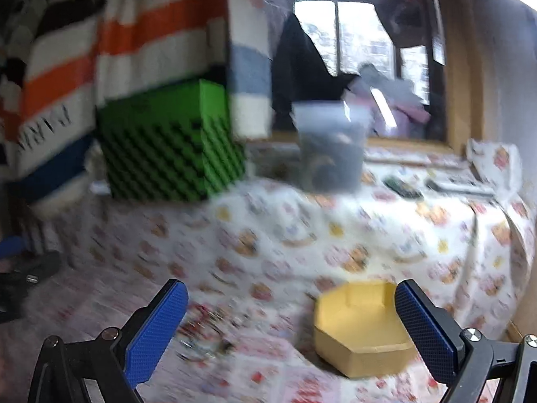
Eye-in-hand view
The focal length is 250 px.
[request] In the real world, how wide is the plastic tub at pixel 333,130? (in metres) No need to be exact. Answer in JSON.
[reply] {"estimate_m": 0.07}
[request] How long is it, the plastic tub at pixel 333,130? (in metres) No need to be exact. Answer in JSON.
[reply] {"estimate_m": 0.10}
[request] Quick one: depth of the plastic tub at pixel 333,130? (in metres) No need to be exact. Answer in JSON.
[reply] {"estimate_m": 0.26}
